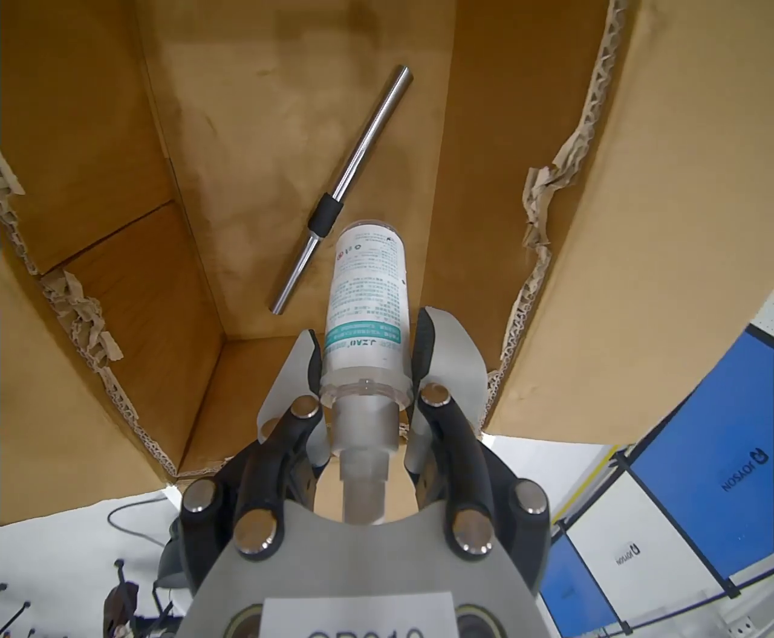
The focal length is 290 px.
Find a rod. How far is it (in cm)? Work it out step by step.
Location: (357, 163)
Edge pixels: (272, 312), (405, 66)
Apparent size = √((405 - 272)² + (312 - 66)²) = 280 px
True size ≈ 23.6 cm
Distance from the camera = focal length · true size / apparent size = 290 · 23.6 / 280 = 24.4 cm
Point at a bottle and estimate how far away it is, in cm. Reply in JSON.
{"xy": [366, 302], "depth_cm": 11.5}
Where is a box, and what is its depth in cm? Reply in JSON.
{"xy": [665, 181], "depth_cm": 11.6}
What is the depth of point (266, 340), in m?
0.32
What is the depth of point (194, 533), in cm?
6.3
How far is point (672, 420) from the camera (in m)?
1.89
